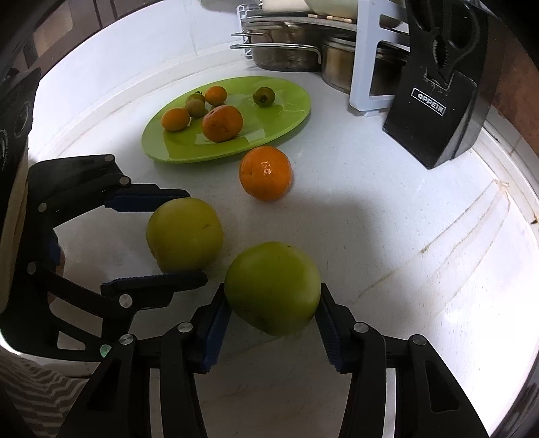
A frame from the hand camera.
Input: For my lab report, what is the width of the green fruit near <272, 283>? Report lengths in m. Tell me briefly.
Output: It's about 0.046 meters across.
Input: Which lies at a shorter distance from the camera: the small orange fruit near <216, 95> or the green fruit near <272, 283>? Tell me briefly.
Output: Looks like the green fruit.
